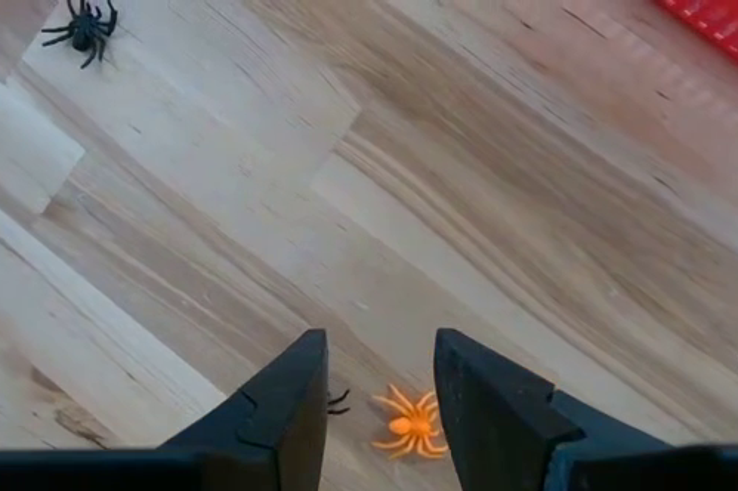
Quick one: lateral offset from the jaws to the black spider near 87,30 in inches? -> 4.8 left
In gripper terms, how much left/right and up/down until the tool tip points at the orange spider near 410,426 in inches? -> 0.6 right, 2.7 down
how far is the black spider near 87,30 off the gripper line vertically in the hand cam
Give it in inches. -> 3.1 up
How far ahead of the fingertips, along the gripper's axis, is the black spider near 87,30 in inches? Leave out the unit. -> 5.2
